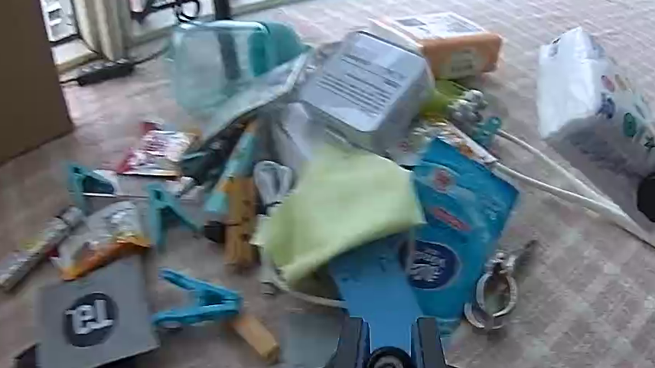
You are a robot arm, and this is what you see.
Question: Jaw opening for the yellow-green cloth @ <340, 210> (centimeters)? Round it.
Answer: roughly 9 centimeters

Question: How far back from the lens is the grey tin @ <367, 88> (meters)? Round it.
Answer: roughly 0.29 meters

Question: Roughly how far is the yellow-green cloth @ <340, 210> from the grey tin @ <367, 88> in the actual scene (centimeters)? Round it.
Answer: roughly 9 centimeters

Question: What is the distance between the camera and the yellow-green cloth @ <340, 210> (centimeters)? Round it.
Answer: roughly 25 centimeters

